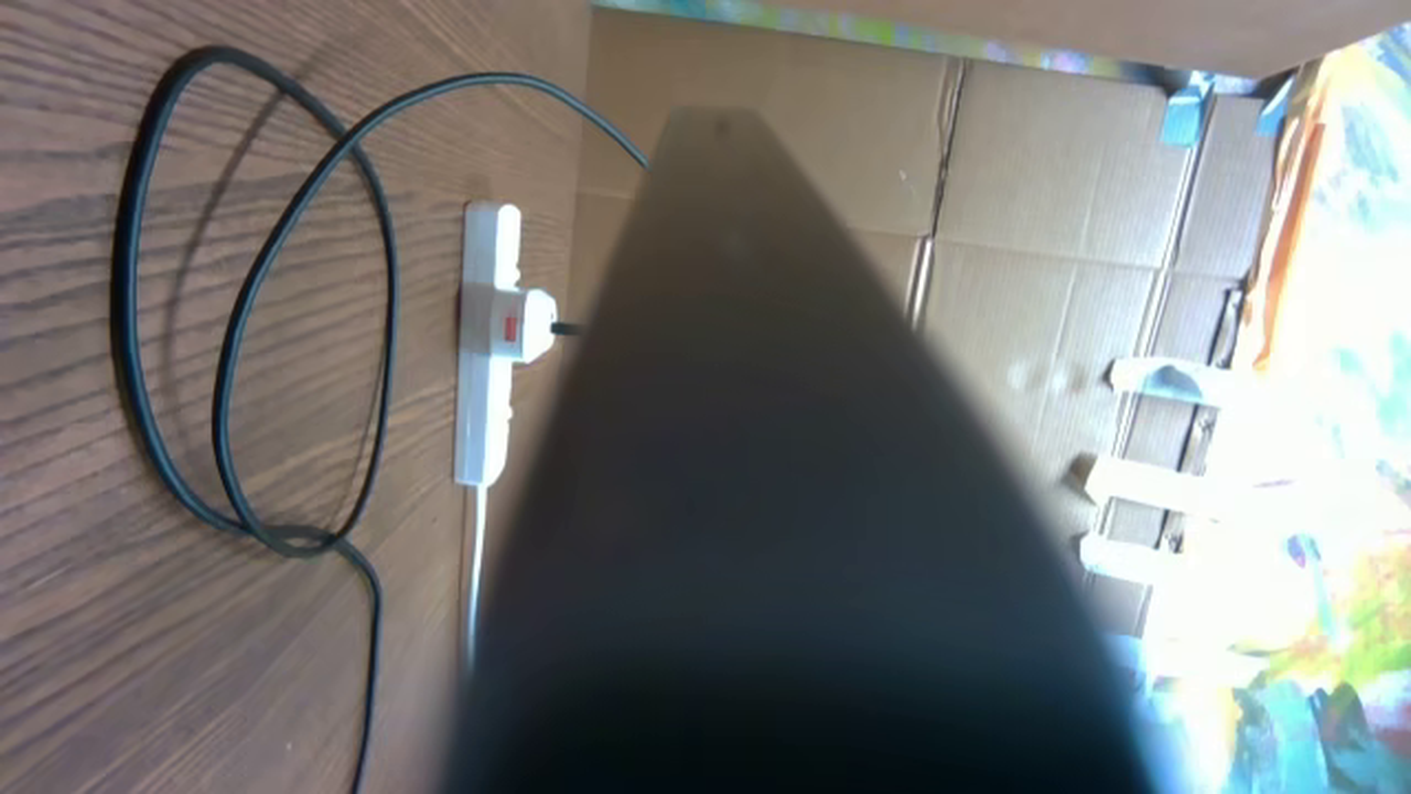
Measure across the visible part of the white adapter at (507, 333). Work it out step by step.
Actual size ≈ 19.5 cm
Edges: (503, 467), (511, 207)
Size in pixels = √((511 - 503)² + (467 - 207)²) = 260 px
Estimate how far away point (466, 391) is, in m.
0.514
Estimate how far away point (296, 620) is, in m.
0.326
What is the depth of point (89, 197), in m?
0.191
